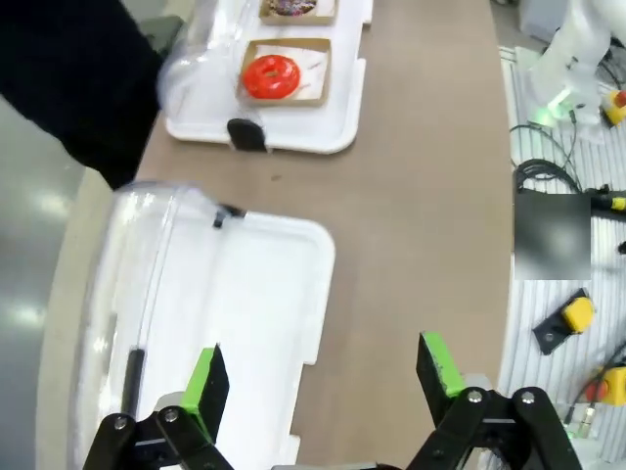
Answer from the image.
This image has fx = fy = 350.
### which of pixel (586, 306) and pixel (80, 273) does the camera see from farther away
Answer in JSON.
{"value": "pixel (80, 273)"}

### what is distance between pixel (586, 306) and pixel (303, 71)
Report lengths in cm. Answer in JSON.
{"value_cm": 66.5}

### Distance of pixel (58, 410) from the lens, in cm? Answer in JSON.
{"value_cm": 129.5}

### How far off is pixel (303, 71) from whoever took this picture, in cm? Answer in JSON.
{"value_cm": 53.7}

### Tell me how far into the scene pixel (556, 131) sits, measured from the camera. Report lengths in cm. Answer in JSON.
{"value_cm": 63.7}

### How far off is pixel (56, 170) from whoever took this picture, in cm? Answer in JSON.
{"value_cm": 167.2}

